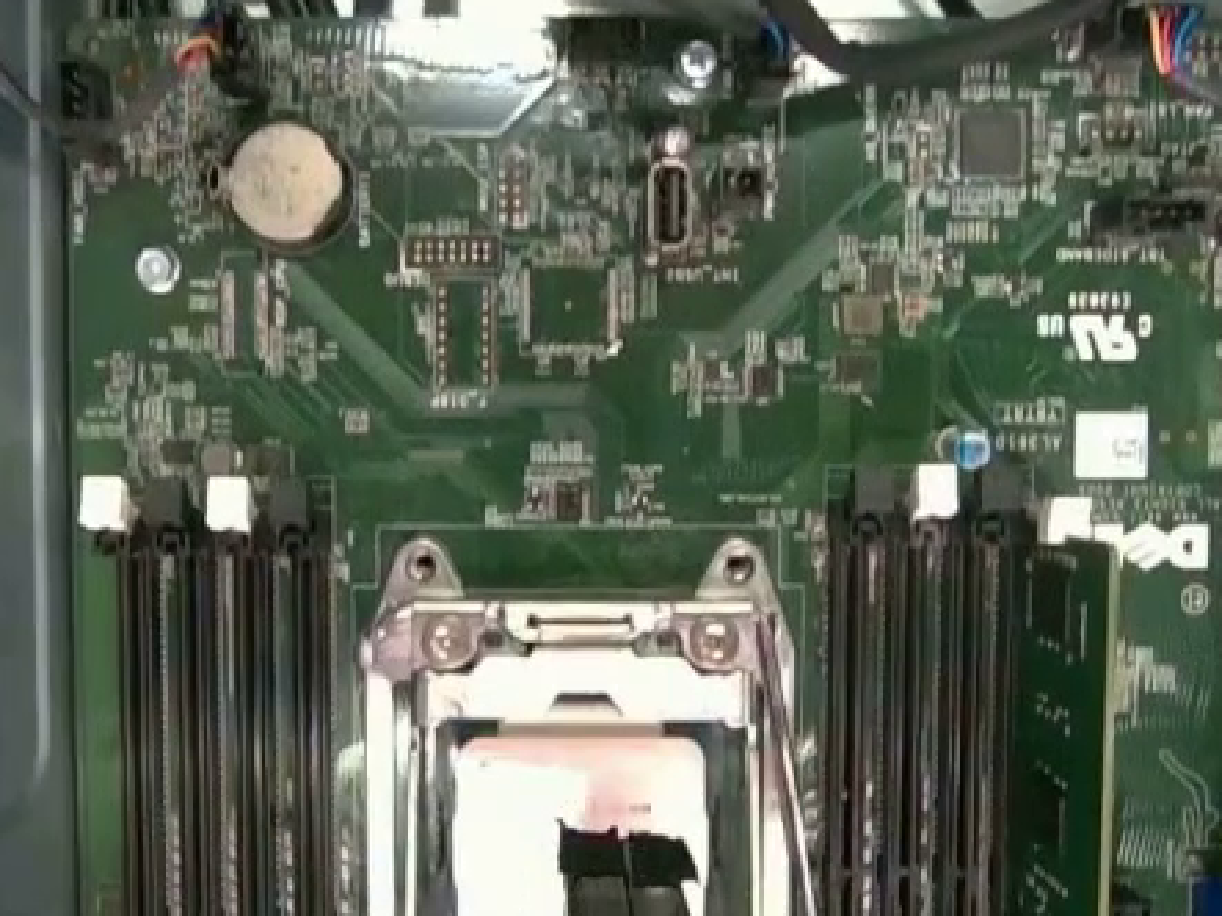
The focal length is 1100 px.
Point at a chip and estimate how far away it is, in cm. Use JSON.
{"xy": [988, 131], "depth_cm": 19.3}
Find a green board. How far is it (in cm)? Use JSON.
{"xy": [522, 379], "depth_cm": 19.5}
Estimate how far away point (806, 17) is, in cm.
16.4
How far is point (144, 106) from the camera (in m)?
0.179
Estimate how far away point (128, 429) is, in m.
0.195
